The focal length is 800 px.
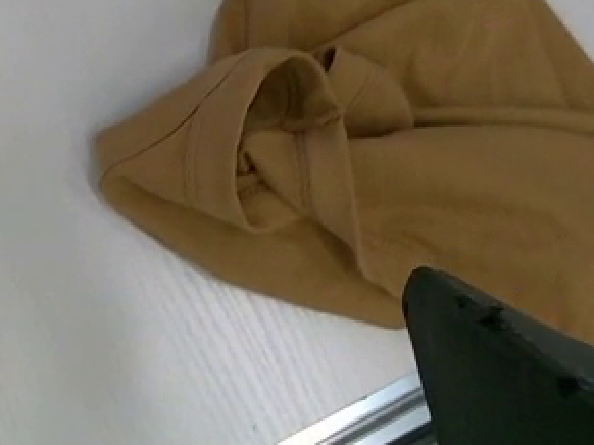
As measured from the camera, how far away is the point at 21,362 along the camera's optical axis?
0.353 meters

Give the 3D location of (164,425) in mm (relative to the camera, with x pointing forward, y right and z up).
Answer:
(369, -62, -94)

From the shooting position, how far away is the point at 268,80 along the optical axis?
14.21 inches

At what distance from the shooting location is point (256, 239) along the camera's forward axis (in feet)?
1.189

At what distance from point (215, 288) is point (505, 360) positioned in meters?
0.277

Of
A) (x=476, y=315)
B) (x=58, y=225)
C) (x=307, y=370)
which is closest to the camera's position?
(x=476, y=315)

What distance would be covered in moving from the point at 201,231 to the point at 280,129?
59mm

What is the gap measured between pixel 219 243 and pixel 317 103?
0.253ft

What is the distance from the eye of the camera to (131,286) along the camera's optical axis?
369 millimetres

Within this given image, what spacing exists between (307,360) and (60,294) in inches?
4.79

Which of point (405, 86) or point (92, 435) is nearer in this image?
point (92, 435)

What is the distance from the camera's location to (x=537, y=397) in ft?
0.336

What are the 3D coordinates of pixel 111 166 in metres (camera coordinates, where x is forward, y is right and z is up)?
(0.354, -0.084, 0.025)

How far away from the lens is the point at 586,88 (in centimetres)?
41.5

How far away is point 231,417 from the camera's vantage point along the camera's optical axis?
1.238 feet

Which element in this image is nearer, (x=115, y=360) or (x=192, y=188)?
(x=192, y=188)

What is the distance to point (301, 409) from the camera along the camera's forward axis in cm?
38.7

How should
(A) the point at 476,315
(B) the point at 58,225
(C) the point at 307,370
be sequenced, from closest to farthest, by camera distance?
1. (A) the point at 476,315
2. (B) the point at 58,225
3. (C) the point at 307,370

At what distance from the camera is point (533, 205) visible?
37.4cm

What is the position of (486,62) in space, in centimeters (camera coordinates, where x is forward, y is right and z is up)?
(40.1, 9.2, 7.9)

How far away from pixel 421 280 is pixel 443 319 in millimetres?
16

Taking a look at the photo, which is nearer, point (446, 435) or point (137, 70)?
point (446, 435)

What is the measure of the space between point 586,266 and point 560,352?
289 mm
